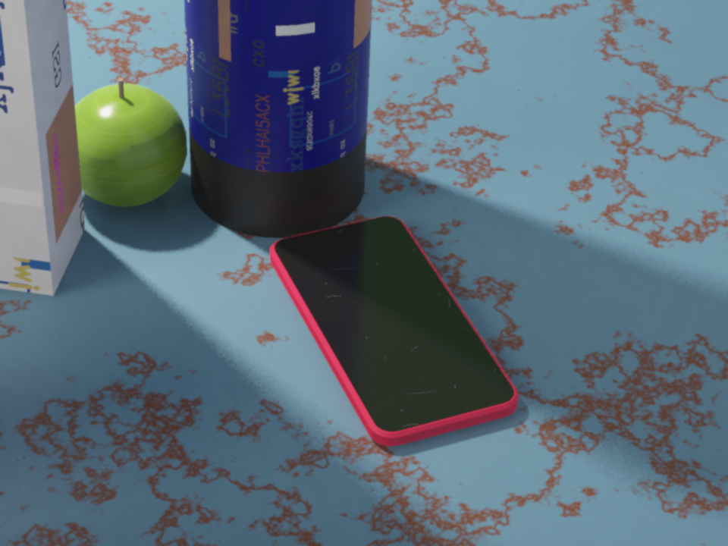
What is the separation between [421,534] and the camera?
2.476ft

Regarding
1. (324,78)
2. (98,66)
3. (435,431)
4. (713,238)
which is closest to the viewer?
(435,431)

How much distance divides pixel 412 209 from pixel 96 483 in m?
0.24

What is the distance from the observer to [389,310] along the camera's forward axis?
85.0cm

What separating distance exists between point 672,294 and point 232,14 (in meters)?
0.25

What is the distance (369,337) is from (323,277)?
4.7 centimetres

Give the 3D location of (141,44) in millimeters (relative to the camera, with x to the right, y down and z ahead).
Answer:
(-124, -128, 1032)

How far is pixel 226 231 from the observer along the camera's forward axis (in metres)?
0.90

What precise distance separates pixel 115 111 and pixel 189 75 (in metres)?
0.04

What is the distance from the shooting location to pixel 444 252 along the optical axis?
2.942 feet

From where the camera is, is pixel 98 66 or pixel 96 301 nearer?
pixel 96 301

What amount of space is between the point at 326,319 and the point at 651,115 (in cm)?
25.1

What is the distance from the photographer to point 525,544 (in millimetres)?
752

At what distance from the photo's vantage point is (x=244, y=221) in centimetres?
89.8

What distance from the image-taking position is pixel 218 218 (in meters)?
0.91

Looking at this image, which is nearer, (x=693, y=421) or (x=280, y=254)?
(x=693, y=421)

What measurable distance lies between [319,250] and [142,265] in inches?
3.34

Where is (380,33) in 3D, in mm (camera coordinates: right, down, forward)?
(9, -136, 1048)

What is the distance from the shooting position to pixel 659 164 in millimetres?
959

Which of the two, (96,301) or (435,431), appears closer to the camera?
(435,431)

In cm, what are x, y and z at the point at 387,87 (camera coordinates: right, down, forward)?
(1.3, -10.1, 100.6)

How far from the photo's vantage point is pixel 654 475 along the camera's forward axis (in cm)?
78.5

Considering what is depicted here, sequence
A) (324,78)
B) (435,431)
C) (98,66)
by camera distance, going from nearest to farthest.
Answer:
1. (435,431)
2. (324,78)
3. (98,66)
